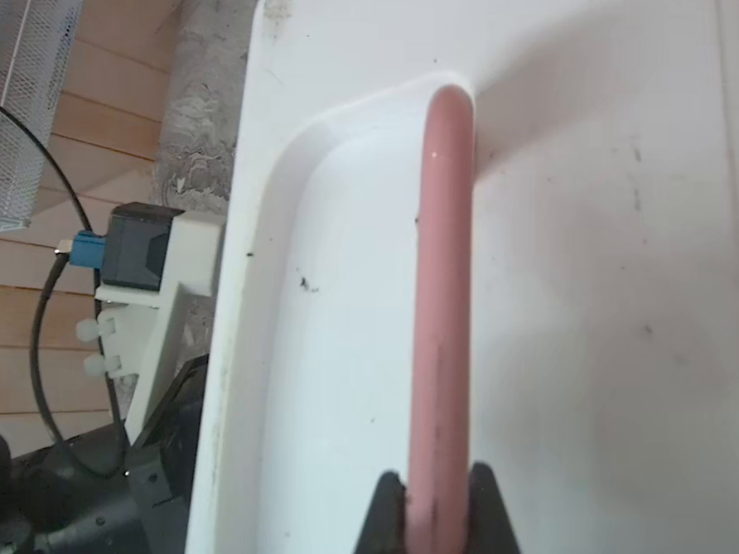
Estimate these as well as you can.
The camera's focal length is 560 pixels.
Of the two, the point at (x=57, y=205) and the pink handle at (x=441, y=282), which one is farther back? The point at (x=57, y=205)
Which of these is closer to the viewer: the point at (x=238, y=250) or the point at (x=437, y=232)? The point at (x=437, y=232)
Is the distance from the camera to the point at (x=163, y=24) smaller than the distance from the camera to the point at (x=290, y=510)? No
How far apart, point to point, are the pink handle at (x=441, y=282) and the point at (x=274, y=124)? Roughly 0.090 m
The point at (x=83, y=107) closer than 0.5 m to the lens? No
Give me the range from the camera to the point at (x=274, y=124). Roughly 0.158 m
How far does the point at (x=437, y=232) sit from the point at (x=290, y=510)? Roughly 0.080 m
